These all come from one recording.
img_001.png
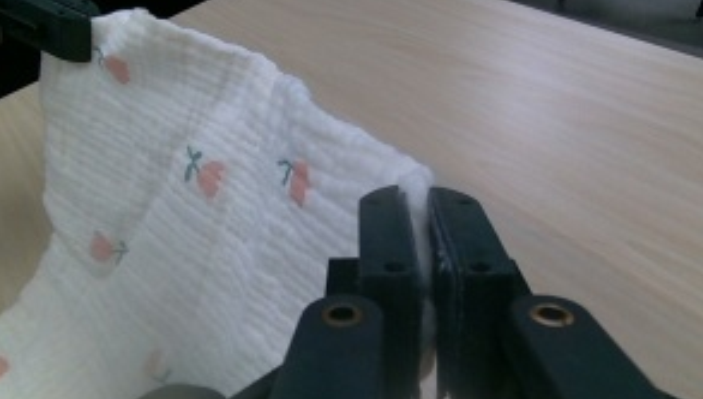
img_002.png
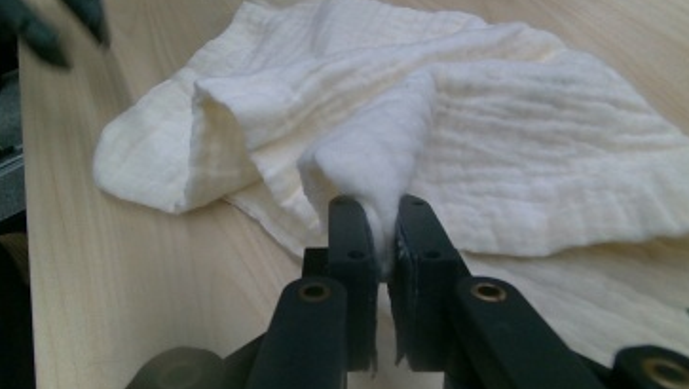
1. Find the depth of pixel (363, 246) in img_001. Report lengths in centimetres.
8.2 centimetres
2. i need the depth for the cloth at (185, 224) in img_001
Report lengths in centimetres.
22.7 centimetres
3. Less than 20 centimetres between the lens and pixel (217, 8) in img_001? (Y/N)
N
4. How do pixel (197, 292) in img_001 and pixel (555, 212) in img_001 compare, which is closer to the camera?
pixel (197, 292) in img_001
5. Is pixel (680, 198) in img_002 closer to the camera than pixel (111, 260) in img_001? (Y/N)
Y
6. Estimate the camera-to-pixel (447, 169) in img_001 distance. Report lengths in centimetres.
32.5 centimetres
